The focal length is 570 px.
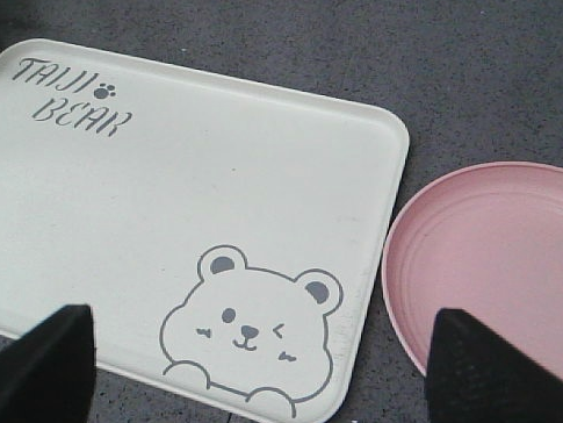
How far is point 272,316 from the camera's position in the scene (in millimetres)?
385

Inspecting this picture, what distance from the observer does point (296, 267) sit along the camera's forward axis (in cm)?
40.5

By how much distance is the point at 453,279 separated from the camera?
396 mm

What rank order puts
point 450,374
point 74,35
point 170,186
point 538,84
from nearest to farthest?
1. point 450,374
2. point 170,186
3. point 538,84
4. point 74,35

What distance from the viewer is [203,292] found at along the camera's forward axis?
0.40 metres

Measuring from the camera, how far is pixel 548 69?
518 millimetres

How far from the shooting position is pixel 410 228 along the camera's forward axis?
404 millimetres

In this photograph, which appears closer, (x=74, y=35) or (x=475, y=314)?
(x=475, y=314)

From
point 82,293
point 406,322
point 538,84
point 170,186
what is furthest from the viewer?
point 538,84

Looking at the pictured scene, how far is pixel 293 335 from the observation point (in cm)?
37.7

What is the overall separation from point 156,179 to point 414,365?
0.24 m

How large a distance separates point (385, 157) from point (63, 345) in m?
0.38

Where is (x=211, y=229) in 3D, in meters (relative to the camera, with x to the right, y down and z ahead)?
(-0.052, 0.013, 0.426)

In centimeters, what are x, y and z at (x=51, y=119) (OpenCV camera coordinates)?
(-19.7, -7.9, 49.1)

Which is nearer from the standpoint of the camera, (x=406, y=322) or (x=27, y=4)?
(x=406, y=322)

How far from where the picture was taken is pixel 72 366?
10.2 centimetres

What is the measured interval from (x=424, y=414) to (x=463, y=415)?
267 millimetres

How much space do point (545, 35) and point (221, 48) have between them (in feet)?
0.99

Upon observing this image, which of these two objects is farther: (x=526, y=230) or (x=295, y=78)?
(x=295, y=78)

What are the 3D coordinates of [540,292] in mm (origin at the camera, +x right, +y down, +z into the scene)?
(172, 54, 391)

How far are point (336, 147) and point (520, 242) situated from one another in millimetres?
153

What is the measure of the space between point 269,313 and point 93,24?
359 mm

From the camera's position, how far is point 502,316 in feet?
1.25
